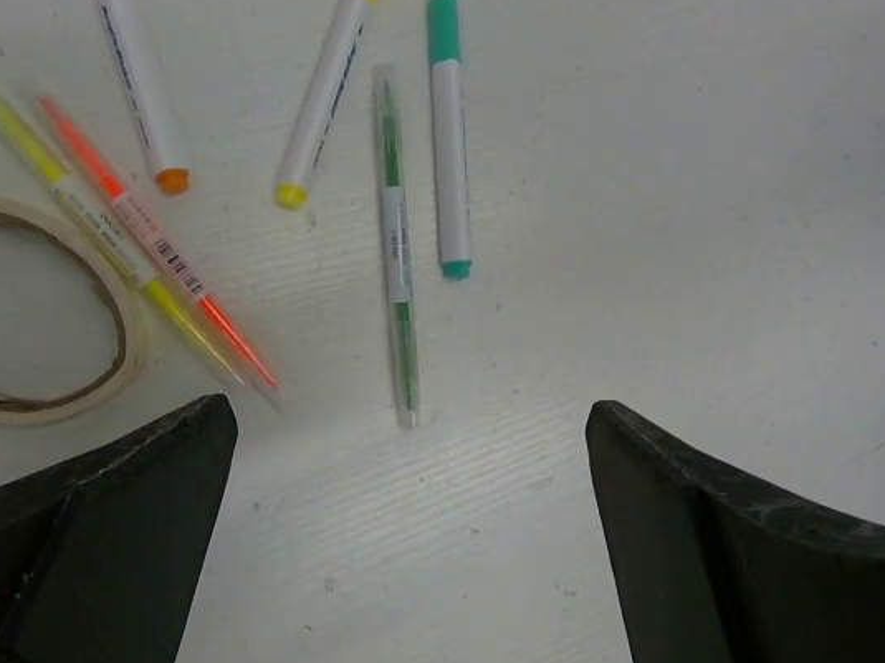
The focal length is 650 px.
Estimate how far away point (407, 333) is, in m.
0.274
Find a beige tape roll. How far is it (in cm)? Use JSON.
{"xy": [48, 409], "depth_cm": 22.8}
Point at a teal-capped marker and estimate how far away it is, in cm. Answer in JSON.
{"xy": [445, 40], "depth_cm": 27.8}
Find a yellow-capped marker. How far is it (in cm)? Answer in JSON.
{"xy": [313, 143], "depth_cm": 26.0}
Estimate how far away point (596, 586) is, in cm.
30.4
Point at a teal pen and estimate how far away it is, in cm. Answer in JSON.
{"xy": [389, 144], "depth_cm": 27.2}
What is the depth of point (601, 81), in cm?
30.7
